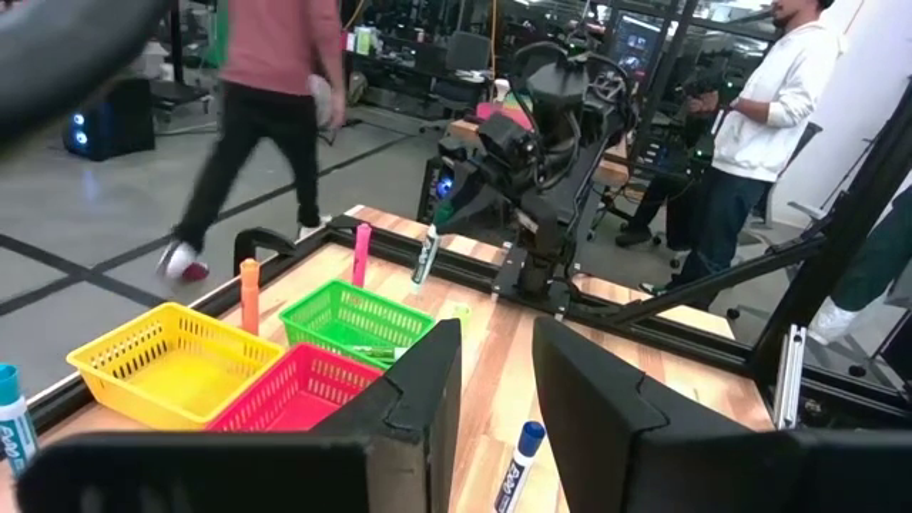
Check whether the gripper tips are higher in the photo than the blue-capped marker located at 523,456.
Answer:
Yes
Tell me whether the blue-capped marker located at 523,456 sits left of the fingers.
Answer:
No
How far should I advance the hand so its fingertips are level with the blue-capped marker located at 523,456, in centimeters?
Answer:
Roughly 19.2 cm
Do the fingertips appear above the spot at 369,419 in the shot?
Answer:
Yes
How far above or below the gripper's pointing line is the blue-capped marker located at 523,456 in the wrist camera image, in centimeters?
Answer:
Down: 21.3 cm
